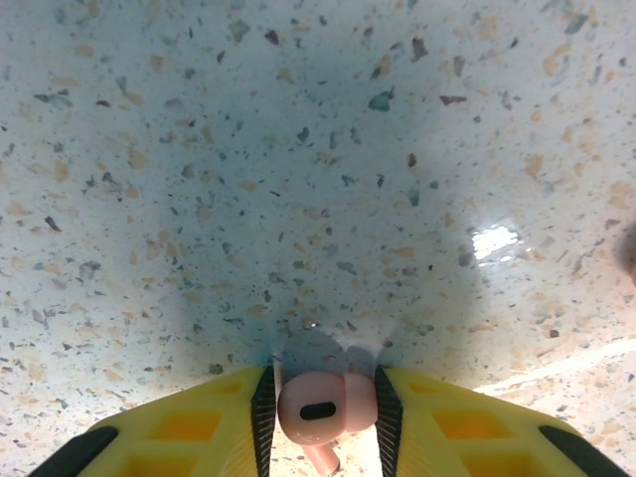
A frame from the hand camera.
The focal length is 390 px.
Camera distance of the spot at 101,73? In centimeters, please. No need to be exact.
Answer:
Estimated at 7 centimeters.
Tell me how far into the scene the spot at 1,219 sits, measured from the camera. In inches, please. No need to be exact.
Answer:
Estimated at 3 inches.
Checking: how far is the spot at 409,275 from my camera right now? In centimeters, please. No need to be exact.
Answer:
About 8 centimeters.
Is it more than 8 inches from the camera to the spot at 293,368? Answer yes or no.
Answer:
no
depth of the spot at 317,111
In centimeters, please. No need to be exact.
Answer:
About 7 centimeters from the camera.
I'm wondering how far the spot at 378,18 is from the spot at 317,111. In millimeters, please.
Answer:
Straight line: 17 millimeters.
